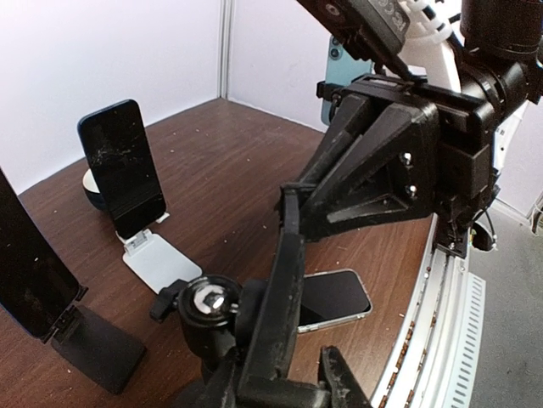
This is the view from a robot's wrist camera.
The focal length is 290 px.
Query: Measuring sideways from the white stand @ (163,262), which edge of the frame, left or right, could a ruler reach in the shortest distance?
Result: left
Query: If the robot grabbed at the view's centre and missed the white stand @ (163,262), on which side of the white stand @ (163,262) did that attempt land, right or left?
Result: right
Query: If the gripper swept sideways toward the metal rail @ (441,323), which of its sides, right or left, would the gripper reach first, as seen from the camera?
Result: left
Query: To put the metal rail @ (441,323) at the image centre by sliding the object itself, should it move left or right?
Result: left
